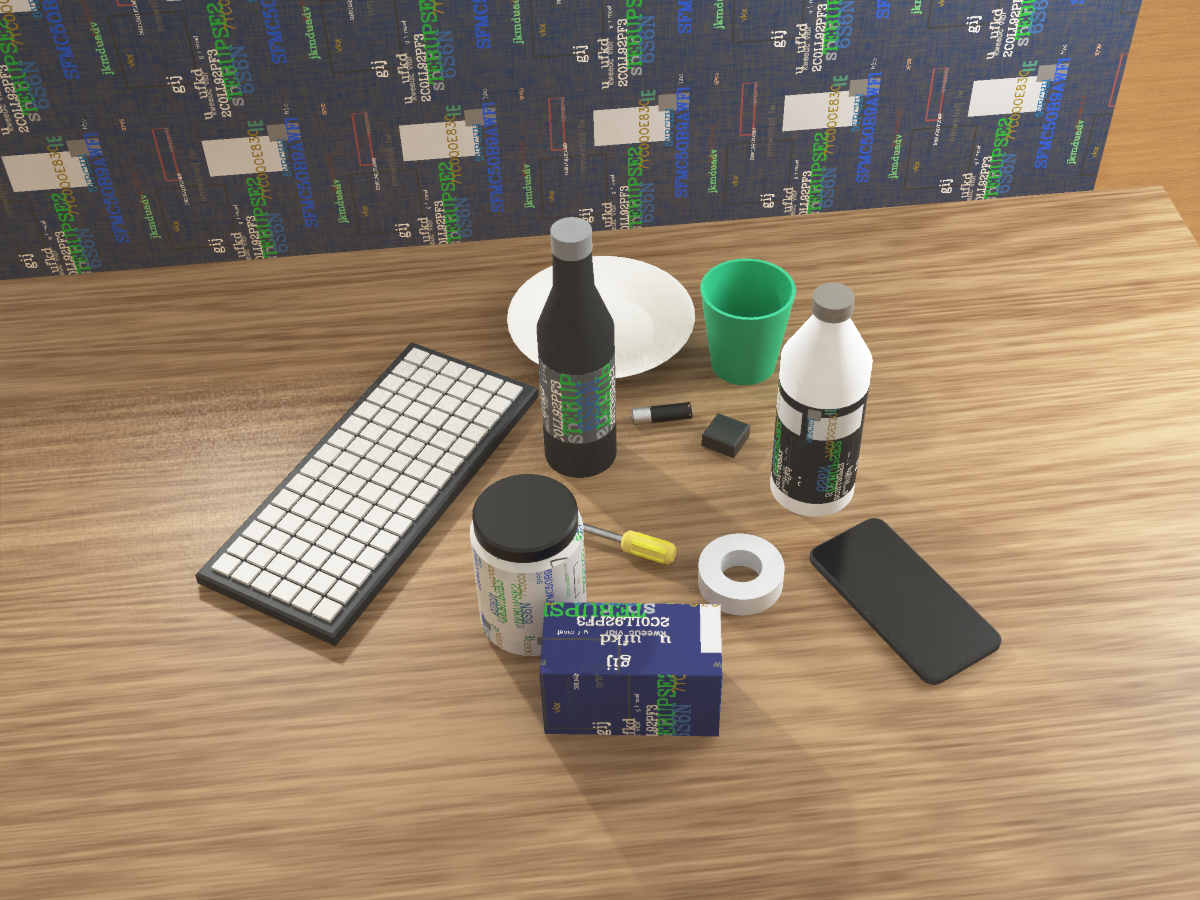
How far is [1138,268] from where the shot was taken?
1421mm

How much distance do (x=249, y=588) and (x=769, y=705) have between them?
0.401 m

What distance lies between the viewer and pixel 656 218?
1.675 meters

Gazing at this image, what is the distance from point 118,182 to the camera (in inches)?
61.77

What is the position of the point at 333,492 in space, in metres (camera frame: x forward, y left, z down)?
(1.221, 0.213, 0.034)

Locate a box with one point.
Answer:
(631, 669)

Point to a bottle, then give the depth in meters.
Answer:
(821,408), 1.129 meters

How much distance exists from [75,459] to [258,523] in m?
0.194

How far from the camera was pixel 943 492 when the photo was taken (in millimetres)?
1230

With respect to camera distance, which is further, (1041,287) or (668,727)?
(1041,287)

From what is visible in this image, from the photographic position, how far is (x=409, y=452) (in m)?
1.251

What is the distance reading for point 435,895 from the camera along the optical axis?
99.3 centimetres

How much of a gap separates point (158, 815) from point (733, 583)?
440 millimetres

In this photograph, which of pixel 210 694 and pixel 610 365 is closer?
pixel 210 694

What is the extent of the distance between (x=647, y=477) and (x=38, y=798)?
517 mm

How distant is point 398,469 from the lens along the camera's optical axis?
1.237 metres

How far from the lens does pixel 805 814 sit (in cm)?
102.8

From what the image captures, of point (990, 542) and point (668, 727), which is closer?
point (668, 727)

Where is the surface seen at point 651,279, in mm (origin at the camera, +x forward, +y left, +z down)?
(1399, -47, -156)
